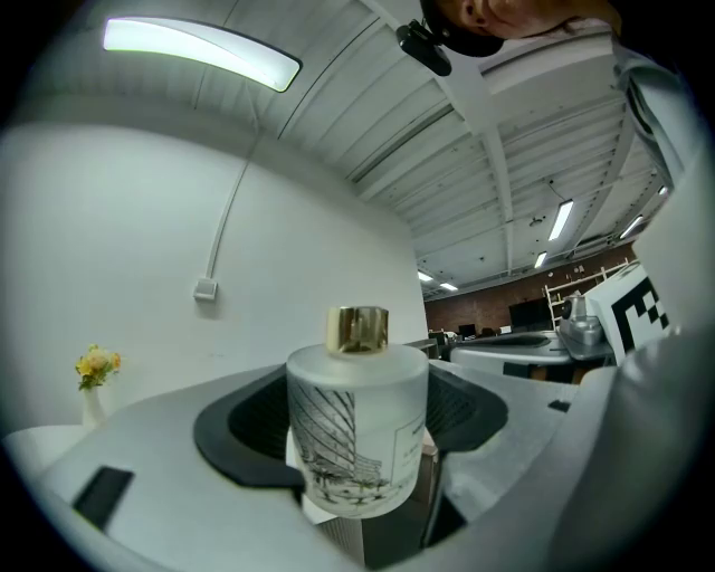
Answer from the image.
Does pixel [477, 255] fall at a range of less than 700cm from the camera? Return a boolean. True
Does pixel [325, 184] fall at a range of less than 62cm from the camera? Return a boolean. False
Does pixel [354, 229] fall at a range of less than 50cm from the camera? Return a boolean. False
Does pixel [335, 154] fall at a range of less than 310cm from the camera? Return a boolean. True
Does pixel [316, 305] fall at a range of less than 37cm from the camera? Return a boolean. False
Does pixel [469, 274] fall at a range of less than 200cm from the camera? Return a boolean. False
